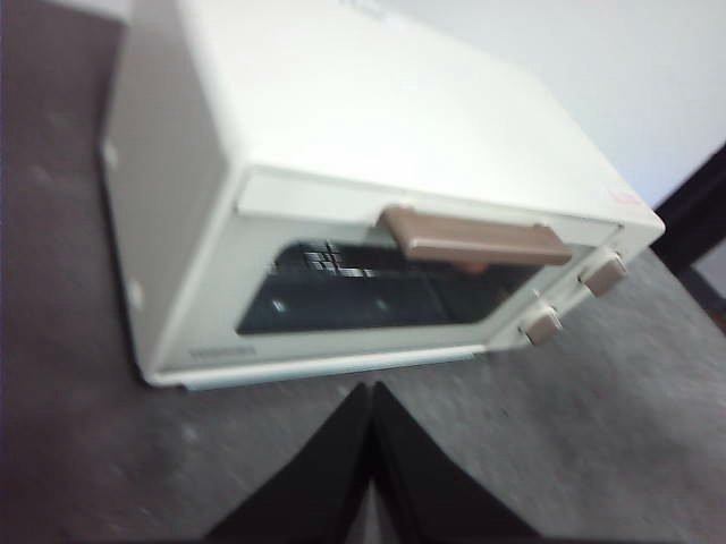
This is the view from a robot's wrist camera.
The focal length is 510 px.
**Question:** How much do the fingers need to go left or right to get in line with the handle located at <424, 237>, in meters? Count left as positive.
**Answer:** -0.025

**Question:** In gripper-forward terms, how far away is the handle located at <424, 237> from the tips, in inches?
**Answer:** 5.2

